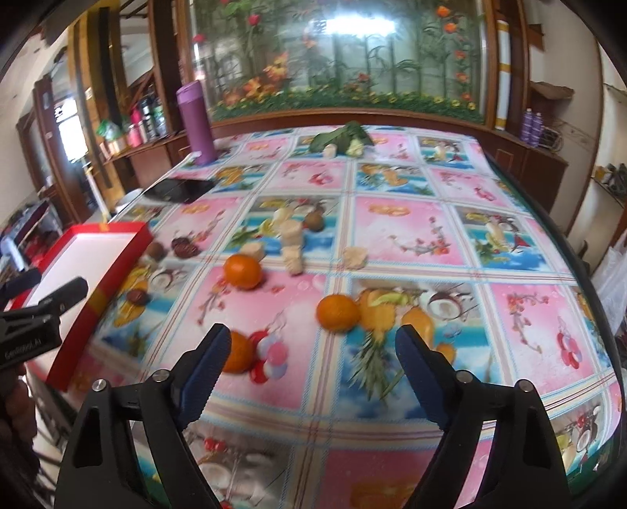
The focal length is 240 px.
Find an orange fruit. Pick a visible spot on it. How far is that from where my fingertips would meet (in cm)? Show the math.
Where the fingertips would meet: pixel (313, 327), depth ≈ 12.9 cm
Orange fruit: pixel (338, 313), depth ≈ 16.2 cm
Ahead = object depth - fingertip depth = 16.2 - 12.9 = 3.3 cm
Right of the fingertips ≈ 1.7 cm
Down from the fingertips ≈ -0.1 cm
Distance = sqrt(ahead^2 + right^2 + down^2) = sqrt(3.3^2 + 1.7^2 + (-0.1)^2) = 3.7 cm
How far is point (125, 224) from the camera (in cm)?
29.3
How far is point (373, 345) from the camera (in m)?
0.17
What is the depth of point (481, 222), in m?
0.27
